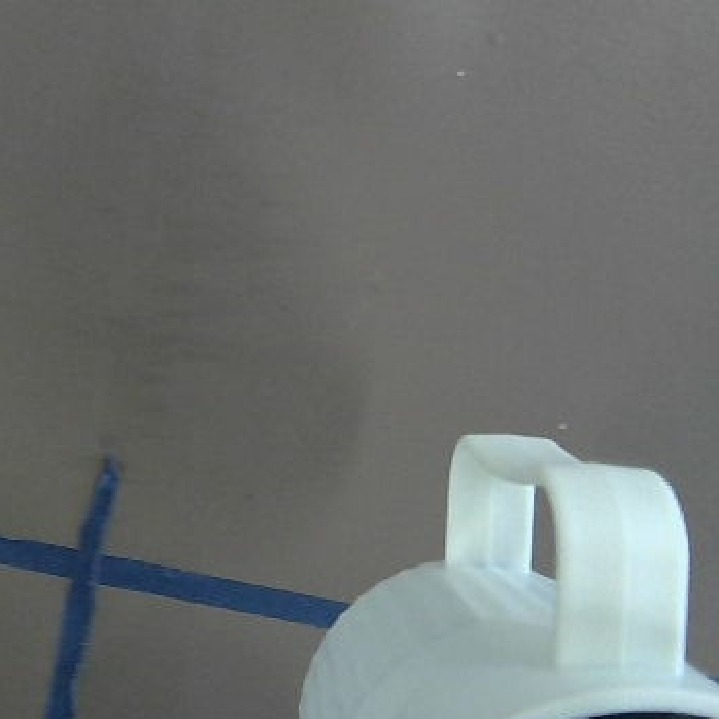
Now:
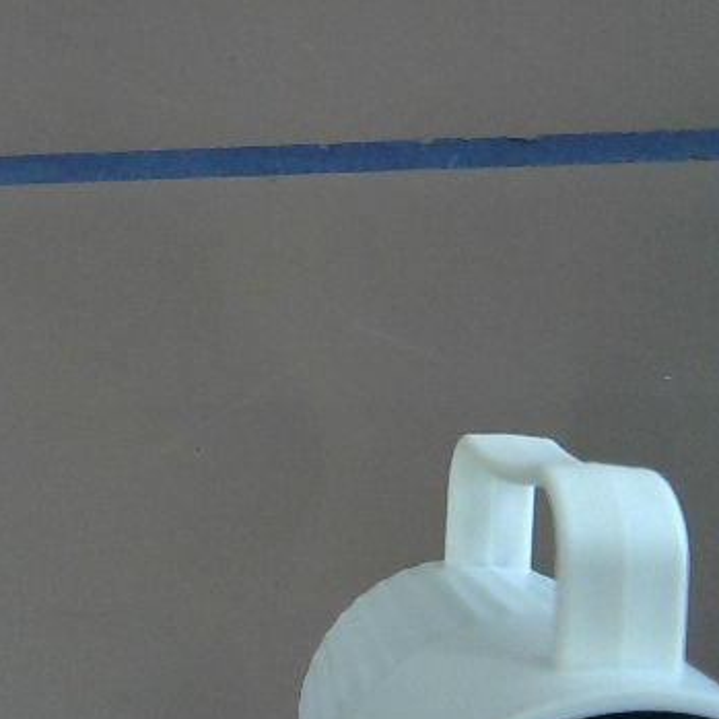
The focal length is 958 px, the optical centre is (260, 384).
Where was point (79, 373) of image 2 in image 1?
out of view
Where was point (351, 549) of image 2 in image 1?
out of view
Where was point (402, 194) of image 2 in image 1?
out of view
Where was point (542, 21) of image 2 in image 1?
out of view
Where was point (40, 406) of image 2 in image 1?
out of view
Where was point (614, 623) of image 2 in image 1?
moved
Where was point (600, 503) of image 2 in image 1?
moved
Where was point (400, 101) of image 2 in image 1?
out of view
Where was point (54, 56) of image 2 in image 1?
out of view
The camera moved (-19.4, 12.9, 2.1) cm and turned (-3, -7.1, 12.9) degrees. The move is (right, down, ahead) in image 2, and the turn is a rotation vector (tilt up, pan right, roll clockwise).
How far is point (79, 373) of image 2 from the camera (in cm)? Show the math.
Match in image 1: out of view, so can't triangulate
Depth ≈ 32.6 cm
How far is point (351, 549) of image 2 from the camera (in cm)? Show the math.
Match in image 1: out of view, so can't triangulate
Depth ≈ 32.3 cm
